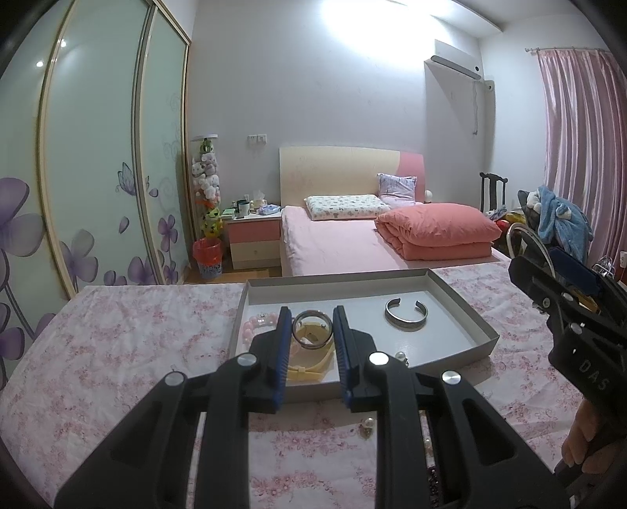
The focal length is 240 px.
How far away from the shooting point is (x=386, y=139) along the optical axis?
6.867 feet

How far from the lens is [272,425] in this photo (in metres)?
0.183

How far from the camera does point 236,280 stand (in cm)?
185.5

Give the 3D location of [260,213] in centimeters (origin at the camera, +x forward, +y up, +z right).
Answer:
(194.3, 34.8, -43.0)

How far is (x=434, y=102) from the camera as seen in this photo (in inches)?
78.28

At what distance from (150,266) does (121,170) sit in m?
0.642

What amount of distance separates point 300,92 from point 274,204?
108.7cm

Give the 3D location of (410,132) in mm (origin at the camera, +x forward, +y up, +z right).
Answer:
(2092, 1266, 1000)

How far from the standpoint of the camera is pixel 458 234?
113.6cm

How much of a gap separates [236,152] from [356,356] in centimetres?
220.1

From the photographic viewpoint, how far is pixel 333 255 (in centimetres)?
127.7

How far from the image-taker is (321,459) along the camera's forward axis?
15.1 centimetres

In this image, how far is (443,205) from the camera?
1.345 meters

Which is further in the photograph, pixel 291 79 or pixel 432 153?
pixel 432 153

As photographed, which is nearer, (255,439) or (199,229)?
(255,439)

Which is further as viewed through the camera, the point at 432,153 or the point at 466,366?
the point at 432,153

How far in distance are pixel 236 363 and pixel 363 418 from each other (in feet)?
0.611

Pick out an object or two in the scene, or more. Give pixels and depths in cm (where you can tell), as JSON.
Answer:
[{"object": "yellow band", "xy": [309, 370]}, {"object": "pink bead bracelet", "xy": [257, 325]}, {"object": "pink floral cloth", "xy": [117, 352], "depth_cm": 23.3}, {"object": "bed", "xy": [352, 243], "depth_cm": 142.6}, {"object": "silver cuff bracelet", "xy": [405, 314]}, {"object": "dark bead strand", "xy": [433, 477]}]
